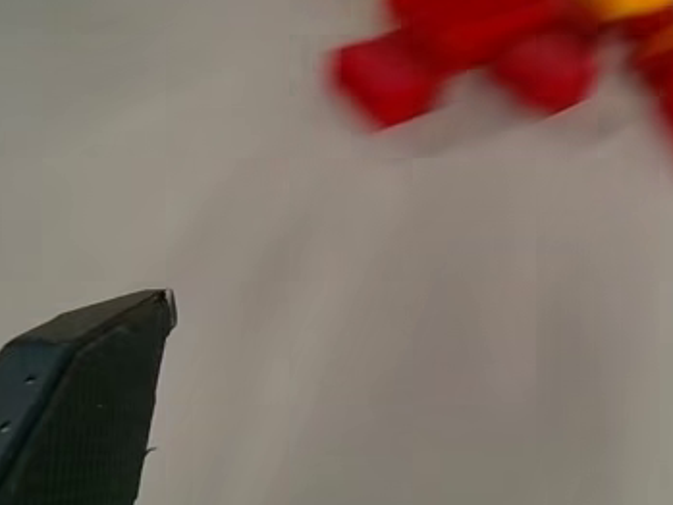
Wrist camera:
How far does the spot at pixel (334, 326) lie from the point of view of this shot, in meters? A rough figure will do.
0.20 m.
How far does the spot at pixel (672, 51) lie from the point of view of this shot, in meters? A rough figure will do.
0.26 m.
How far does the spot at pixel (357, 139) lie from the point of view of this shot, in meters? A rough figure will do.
0.25 m.
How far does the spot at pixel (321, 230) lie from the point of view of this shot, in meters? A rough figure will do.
0.22 m.
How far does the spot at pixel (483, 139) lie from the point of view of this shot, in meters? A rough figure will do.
0.25 m.
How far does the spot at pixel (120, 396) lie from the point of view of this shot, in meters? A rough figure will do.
0.09 m.
